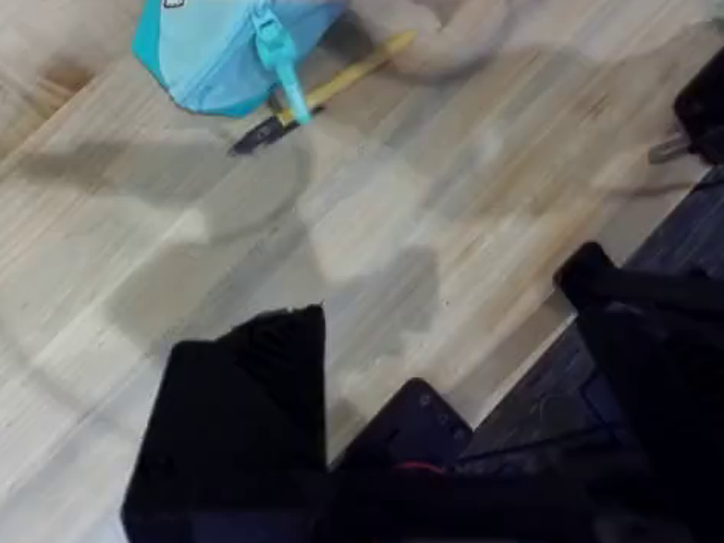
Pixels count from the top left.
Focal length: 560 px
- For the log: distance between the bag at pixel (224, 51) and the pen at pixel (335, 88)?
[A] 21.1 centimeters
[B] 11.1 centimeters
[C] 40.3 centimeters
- [B]
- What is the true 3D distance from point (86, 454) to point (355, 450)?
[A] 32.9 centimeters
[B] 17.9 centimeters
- [B]
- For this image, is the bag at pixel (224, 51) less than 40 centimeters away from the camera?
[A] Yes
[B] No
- [A]
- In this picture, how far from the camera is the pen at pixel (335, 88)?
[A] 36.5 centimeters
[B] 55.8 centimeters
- [A]
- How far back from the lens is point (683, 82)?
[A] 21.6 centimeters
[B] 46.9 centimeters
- [B]
